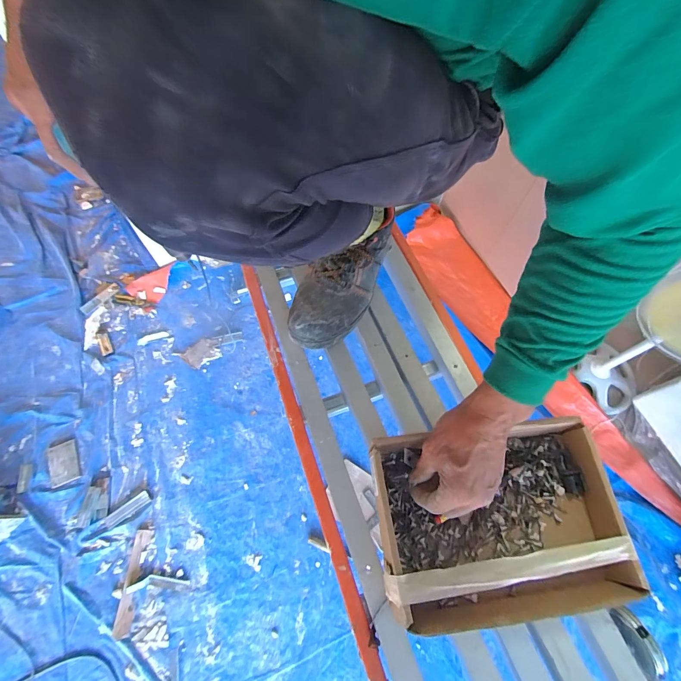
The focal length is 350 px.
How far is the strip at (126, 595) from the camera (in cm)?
130.4
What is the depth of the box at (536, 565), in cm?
42.3
